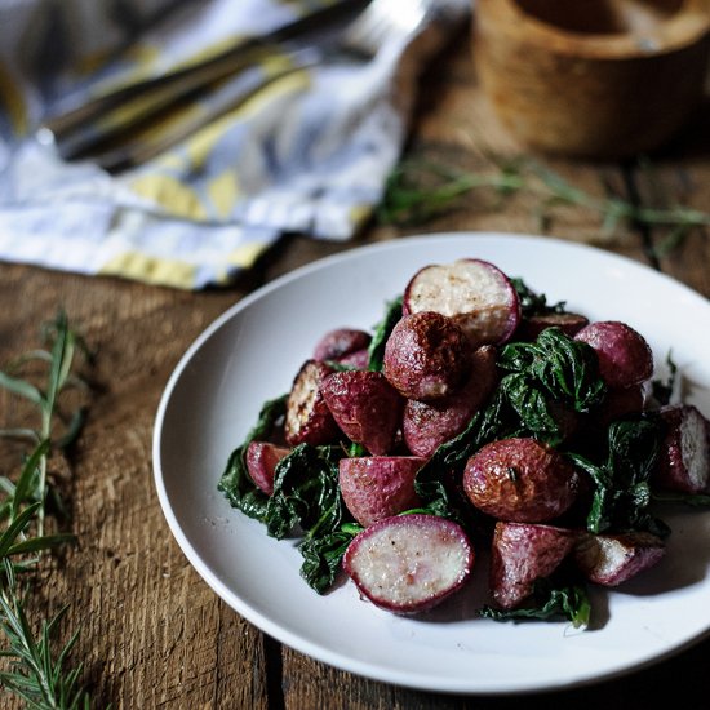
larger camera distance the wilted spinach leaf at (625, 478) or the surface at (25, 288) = the surface at (25, 288)
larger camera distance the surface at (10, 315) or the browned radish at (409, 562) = the surface at (10, 315)
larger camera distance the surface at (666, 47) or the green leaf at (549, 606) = the surface at (666, 47)
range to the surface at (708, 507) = 0.43 meters
